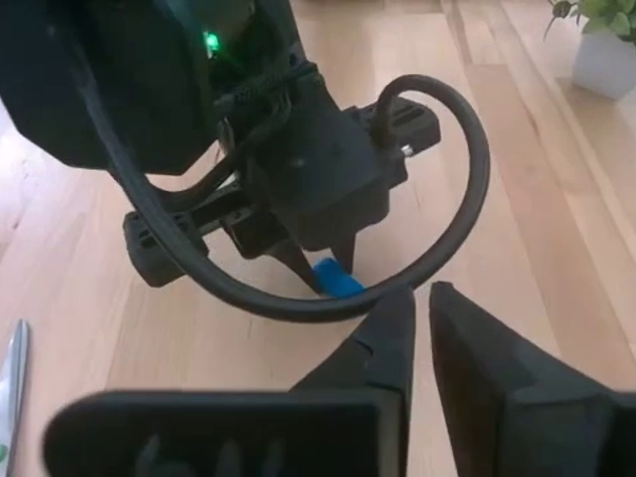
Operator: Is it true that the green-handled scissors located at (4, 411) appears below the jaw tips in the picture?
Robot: yes
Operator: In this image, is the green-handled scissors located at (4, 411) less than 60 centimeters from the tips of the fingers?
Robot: yes
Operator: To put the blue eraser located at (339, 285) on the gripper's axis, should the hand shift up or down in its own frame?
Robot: down
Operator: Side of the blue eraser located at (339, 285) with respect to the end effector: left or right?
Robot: left
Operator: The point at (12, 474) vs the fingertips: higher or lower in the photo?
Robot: lower
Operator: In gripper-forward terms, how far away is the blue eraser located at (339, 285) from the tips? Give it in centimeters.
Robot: 15.8 centimeters
